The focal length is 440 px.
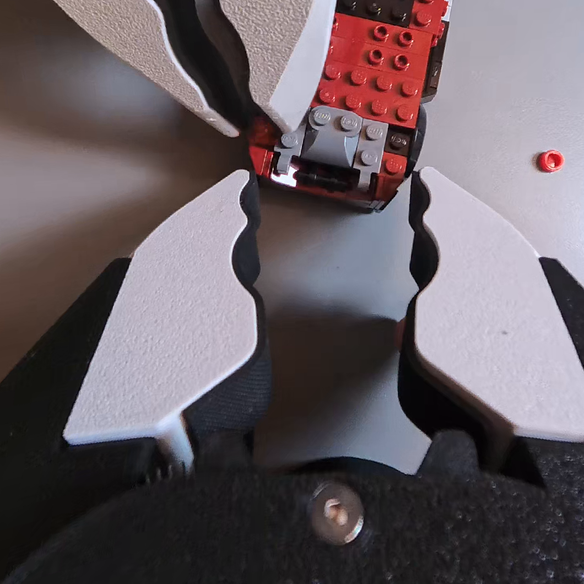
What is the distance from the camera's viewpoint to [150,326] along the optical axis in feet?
0.272

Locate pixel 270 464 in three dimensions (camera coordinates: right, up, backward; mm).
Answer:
(-5, -52, -159)

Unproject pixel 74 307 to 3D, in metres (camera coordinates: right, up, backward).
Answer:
(-0.039, -0.001, -0.088)

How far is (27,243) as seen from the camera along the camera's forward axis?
0.521ft

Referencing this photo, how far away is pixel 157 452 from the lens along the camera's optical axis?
2.77 inches

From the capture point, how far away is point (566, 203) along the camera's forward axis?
0.148 meters

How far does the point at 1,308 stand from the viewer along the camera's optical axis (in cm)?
16.0

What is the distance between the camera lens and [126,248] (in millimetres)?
157

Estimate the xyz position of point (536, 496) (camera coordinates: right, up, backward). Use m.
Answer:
(0.029, -0.022, -0.054)

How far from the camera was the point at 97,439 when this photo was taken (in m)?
0.069

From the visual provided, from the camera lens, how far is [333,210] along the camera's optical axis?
15.3 cm

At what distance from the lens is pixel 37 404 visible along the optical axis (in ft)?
0.242
